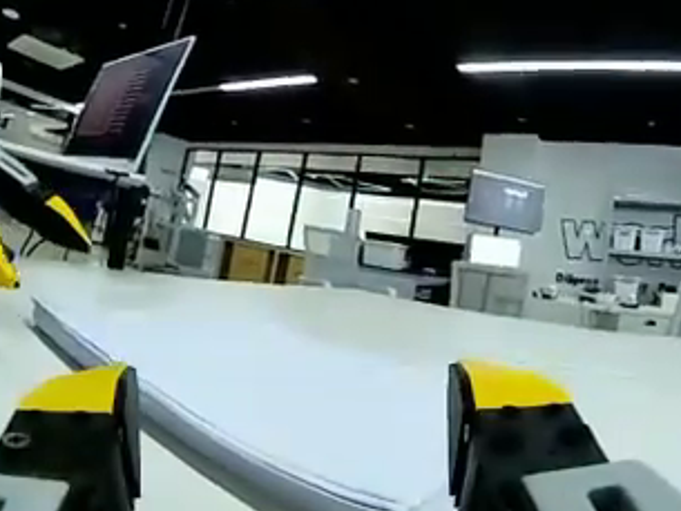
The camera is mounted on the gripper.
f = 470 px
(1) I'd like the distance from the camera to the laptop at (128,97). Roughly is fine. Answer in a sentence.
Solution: The distance between the camera and the laptop at (128,97) comes out to 0.7 m.
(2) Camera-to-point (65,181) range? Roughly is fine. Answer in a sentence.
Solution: The distance from the camera to point (65,181) is 0.6 m.
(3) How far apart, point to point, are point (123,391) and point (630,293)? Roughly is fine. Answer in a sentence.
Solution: Between point (123,391) and point (630,293), the distance is 5.2 m.
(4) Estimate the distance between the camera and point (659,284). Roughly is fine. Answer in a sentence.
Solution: The distance between the lens and point (659,284) is 4.2 m.
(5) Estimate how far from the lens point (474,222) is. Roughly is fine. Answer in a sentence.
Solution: Point (474,222) lies at roughly 3.2 m from the camera.
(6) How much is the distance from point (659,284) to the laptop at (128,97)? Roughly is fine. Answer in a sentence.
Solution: The vector from point (659,284) to the laptop at (128,97) has a length of 5.2 m.
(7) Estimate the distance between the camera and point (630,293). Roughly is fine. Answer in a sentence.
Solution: Point (630,293) appears at a camera distance of 4.3 m.
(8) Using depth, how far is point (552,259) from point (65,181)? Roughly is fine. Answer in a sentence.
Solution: distance from point (552,259) to point (65,181) is roughly 5.3 m
